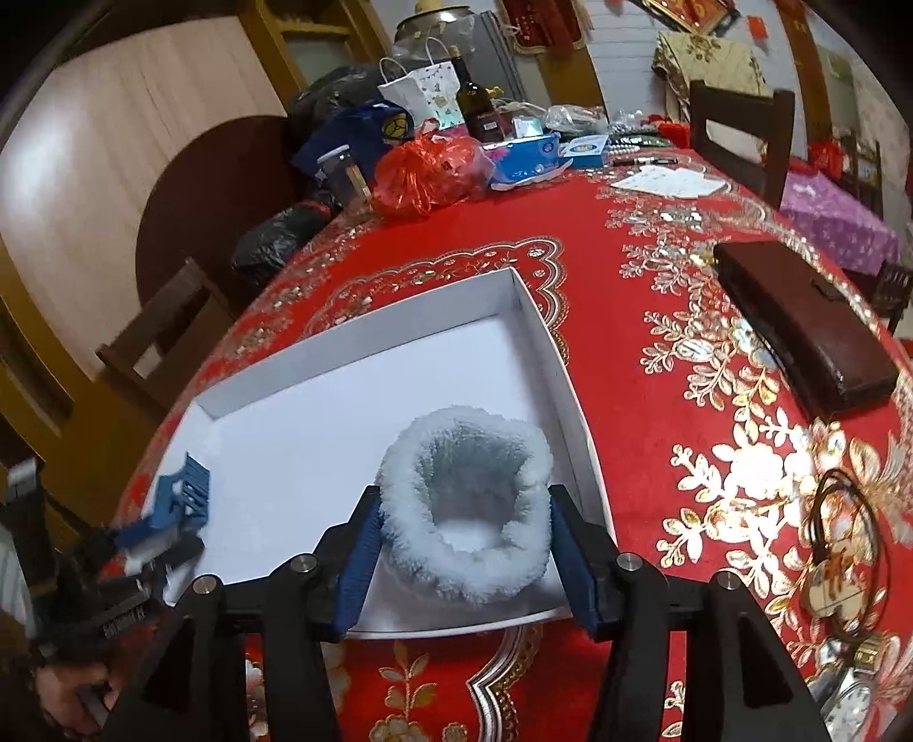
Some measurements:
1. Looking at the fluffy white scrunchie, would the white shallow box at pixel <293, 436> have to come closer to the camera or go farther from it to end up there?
Closer
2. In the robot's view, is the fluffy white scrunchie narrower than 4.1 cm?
No
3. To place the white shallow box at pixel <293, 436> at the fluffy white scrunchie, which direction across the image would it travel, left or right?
Right
